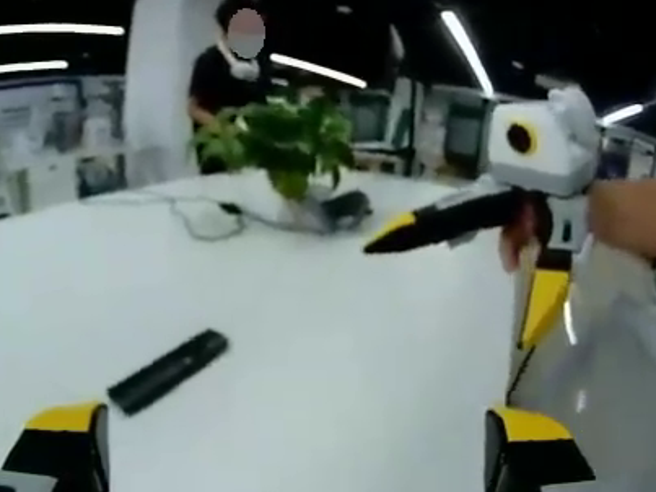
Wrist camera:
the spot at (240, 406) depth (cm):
29.5
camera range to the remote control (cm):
30.6
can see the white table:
YES.
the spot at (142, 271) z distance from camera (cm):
52.2
